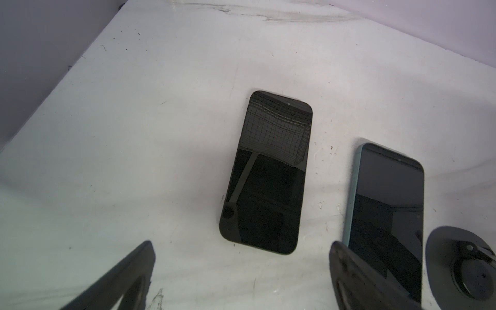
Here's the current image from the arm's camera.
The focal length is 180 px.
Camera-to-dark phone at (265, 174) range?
about 17.4 centimetres

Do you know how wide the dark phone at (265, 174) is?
about 7.3 centimetres

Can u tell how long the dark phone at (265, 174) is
about 14.9 centimetres

